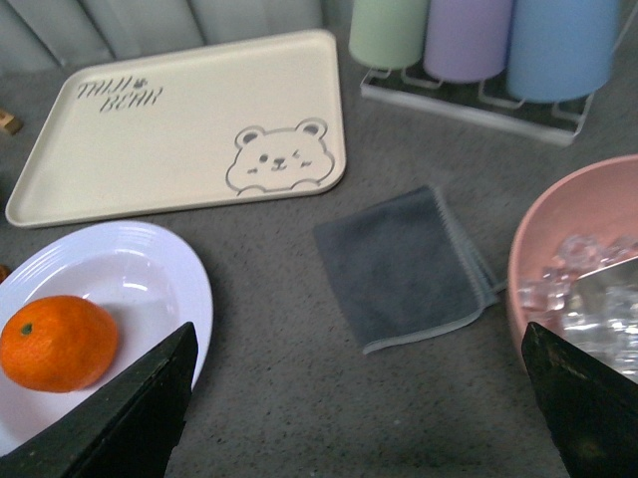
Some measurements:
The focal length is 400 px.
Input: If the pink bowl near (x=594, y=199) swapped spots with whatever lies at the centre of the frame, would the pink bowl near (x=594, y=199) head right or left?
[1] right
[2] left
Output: 2
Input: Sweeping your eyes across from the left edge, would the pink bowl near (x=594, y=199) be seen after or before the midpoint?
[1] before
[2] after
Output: 2
